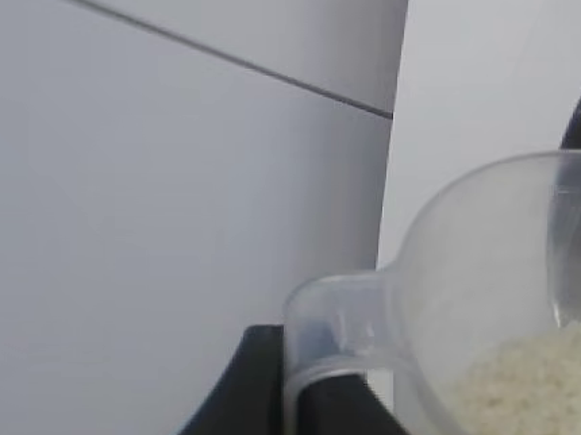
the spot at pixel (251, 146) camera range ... 49 cm
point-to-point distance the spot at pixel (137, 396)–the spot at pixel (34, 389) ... 6 cm
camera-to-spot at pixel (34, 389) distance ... 40 cm
